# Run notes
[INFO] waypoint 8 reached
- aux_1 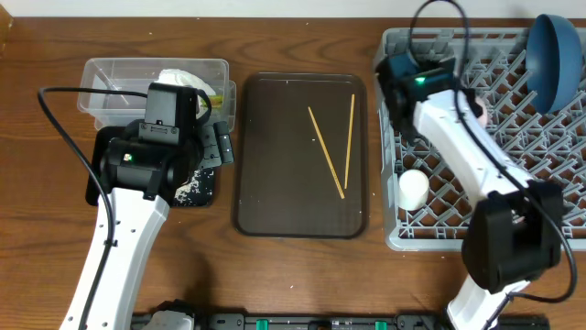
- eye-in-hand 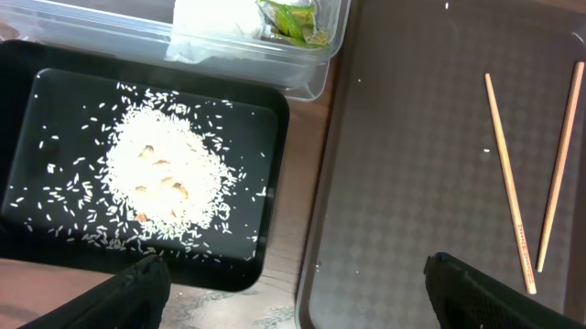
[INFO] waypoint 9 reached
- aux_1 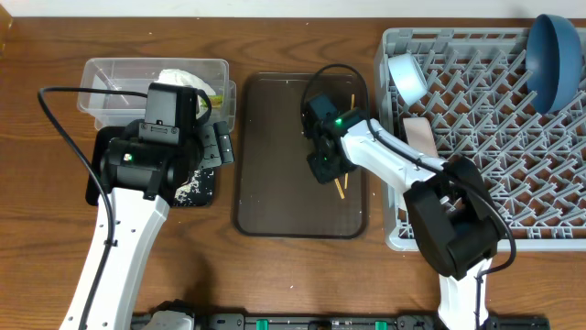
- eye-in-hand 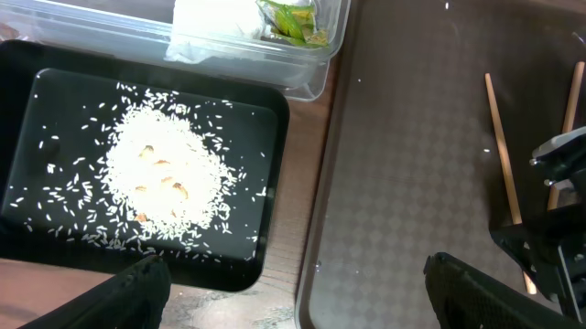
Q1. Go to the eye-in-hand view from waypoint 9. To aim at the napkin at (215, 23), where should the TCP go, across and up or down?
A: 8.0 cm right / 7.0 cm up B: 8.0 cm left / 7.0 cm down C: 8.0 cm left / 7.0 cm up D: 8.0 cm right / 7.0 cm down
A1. C

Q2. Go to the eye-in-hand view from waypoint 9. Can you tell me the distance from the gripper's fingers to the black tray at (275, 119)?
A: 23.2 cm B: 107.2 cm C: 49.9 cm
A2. A

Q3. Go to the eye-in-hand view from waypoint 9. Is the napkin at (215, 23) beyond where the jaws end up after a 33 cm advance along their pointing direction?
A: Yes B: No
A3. B

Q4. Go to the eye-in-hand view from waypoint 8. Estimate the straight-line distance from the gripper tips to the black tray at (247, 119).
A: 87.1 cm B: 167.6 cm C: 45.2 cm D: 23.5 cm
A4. D

